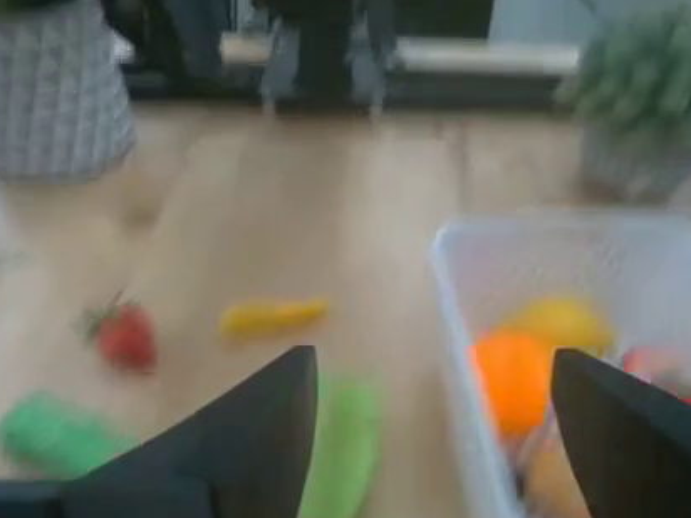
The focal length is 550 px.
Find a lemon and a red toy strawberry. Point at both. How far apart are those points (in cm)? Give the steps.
Lemon: at (562, 321), depth ~ 29.4 cm
Red toy strawberry: at (119, 326), depth ~ 30.3 cm
Gap across the image ~ 24.5 cm
Depth gap = 30.3 - 29.4 = 0.9 cm
Total distance = sqrt(gap across the image**2 + depth gap**2) = sqrt(24.5**2 + 0.9**2) = 24.5 cm
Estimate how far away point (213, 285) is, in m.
0.369
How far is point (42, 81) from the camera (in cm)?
39.7
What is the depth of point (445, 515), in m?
0.263
